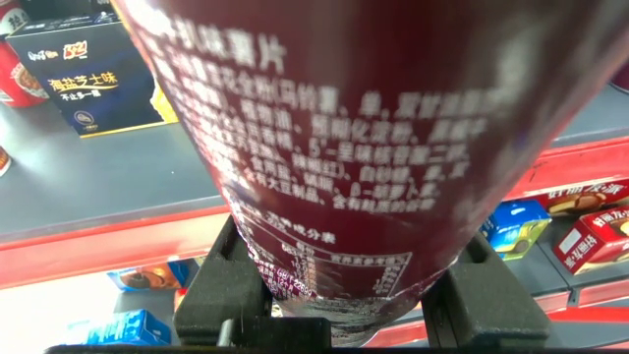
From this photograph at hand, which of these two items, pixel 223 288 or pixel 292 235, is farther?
pixel 223 288

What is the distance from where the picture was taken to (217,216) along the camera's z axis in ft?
0.824

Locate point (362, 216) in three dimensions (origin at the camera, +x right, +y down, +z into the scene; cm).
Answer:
(0.7, 0.5, 4.6)

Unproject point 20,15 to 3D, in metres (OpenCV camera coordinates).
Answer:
(-0.305, -0.173, 0.333)

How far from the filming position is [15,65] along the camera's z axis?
13.19 inches

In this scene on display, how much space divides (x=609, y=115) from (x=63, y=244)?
48.2 centimetres

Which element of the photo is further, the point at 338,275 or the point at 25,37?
the point at 25,37

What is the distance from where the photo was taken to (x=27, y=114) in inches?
12.86

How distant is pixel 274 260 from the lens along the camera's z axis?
6.3 cm

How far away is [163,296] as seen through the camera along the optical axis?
0.545m

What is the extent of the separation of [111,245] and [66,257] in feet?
0.123

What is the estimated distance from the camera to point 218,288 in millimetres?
76

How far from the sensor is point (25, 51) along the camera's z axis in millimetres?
265

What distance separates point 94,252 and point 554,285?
738 millimetres

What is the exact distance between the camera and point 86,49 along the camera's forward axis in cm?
27.1

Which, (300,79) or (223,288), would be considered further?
(223,288)

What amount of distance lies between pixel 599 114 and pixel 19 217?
1.656 feet
